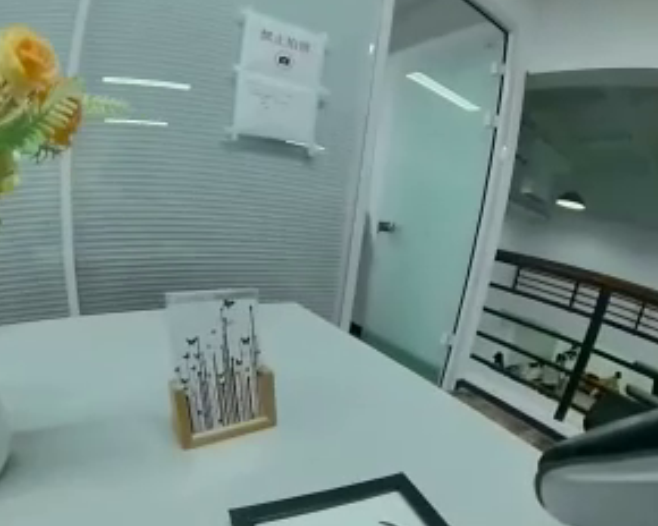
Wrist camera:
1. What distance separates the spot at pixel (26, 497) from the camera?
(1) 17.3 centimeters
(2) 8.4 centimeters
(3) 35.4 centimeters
1
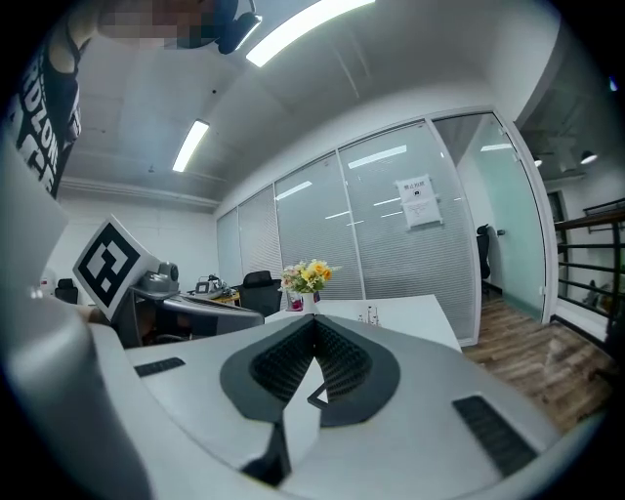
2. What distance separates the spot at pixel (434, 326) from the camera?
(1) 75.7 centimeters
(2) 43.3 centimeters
2
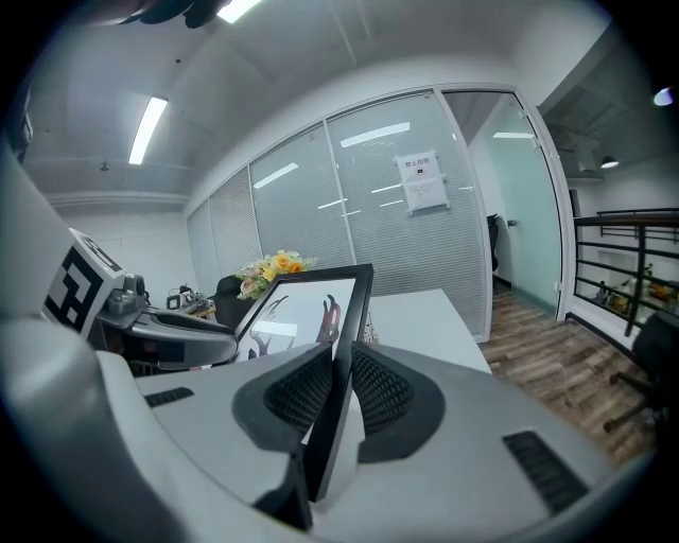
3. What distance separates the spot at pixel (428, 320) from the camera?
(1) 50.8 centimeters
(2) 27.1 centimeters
1
